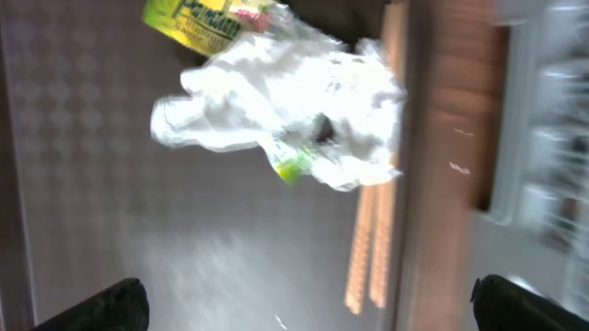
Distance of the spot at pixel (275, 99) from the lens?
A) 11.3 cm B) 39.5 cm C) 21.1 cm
C)
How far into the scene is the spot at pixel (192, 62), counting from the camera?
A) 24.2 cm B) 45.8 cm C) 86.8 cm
A)
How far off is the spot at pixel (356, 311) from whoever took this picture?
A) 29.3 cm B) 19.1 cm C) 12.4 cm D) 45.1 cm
A)
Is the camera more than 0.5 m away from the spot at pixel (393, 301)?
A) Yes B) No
B)
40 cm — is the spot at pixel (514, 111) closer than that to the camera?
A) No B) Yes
B)
